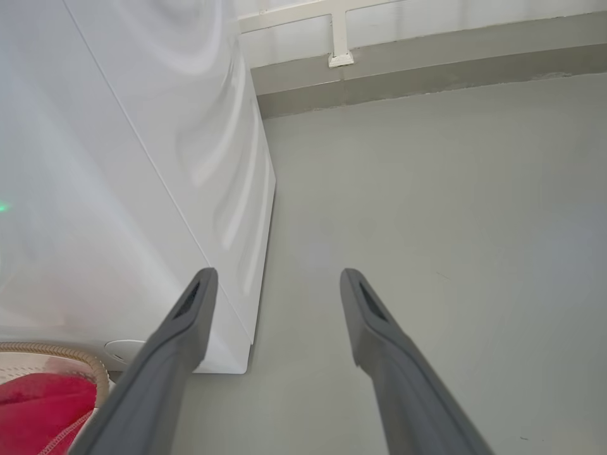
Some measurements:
What depth would a depth sensor at the camera report for the surface at 439,47 (cm)? Leave out the unit. 85.3
Out of the surface at 76,368 and the surface at 487,351, which one is the farther away? surface at 487,351
What depth would a depth sensor at the camera report for the surface at 255,236 (cm)? Leave out the unit. 45.7
Is the surface at 124,115 nearer to the point the photo was taken from than the surface at 571,110? Answer yes or no. yes
